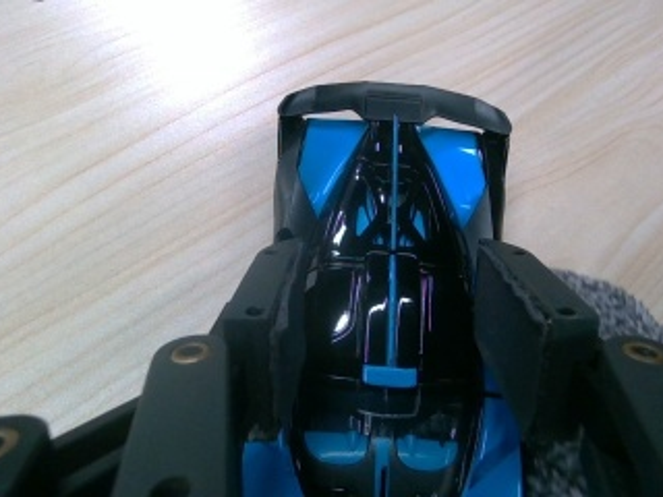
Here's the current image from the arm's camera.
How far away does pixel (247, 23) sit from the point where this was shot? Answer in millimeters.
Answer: 199 millimeters
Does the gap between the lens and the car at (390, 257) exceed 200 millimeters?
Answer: Nope
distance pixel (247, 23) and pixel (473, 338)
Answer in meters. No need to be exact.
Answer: 0.17 meters
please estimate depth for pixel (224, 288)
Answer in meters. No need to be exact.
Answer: 0.14 meters
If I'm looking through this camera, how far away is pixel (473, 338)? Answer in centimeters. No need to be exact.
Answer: 9 centimeters
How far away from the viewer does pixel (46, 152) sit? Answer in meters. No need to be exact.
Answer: 0.16 meters
